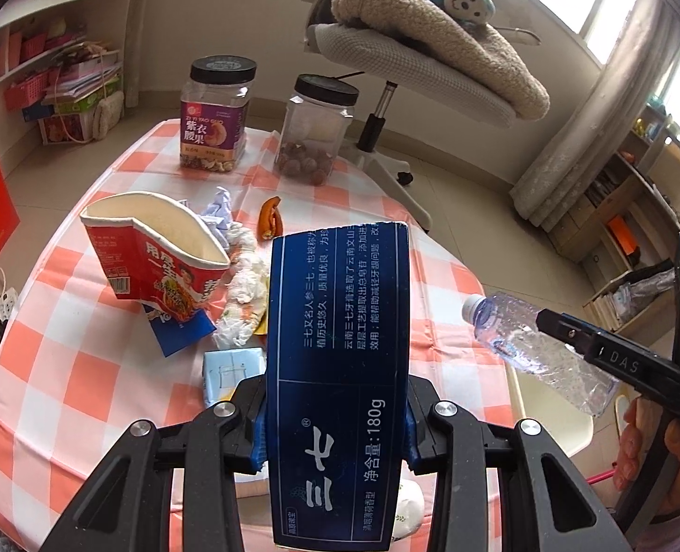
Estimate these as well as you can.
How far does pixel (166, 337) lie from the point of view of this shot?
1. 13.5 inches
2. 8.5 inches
2. 8.5 inches
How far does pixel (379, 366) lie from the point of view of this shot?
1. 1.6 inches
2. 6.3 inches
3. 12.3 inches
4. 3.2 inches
4. 3.2 inches
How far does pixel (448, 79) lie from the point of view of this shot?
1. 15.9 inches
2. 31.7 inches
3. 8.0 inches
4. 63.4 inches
1. 15.9 inches
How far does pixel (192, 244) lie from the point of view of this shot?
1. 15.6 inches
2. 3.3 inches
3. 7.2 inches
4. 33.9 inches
3. 7.2 inches
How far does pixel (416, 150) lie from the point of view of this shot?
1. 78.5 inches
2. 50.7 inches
2. 50.7 inches
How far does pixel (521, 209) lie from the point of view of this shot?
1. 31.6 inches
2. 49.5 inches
2. 49.5 inches
